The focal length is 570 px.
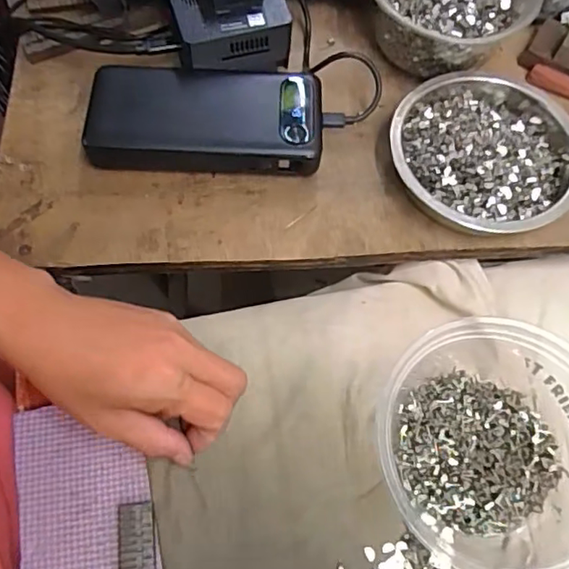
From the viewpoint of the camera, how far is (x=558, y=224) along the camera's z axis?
0.384 m

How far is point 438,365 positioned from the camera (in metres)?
0.365

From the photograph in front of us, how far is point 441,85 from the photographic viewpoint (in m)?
0.404

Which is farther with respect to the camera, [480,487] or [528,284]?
[528,284]

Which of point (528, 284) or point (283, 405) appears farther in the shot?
point (528, 284)

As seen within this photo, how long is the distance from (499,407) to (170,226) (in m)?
0.234

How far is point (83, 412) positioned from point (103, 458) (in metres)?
0.064

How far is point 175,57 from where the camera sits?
0.402 metres

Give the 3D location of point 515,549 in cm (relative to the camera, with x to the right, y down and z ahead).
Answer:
(12.9, 14.8, 32.9)

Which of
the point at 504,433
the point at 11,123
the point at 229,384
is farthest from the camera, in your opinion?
the point at 11,123

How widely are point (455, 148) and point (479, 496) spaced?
0.213 m

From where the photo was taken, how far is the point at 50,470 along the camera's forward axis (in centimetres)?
33.1

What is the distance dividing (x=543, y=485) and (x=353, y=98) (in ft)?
0.928

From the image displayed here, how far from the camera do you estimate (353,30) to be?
0.451 metres

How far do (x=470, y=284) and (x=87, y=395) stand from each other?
25.3 centimetres

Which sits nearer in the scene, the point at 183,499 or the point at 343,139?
the point at 183,499

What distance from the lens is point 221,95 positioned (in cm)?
38.8

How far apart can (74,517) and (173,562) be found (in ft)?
0.204

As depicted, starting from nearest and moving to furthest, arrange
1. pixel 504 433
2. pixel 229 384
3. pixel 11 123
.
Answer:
pixel 229 384 < pixel 504 433 < pixel 11 123

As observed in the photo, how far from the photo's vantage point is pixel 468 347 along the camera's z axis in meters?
0.371

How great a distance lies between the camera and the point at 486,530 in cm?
33.4

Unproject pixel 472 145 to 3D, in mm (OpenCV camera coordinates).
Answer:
(120, -89, 371)

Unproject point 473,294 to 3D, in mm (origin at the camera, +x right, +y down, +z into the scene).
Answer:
(123, 6, 381)
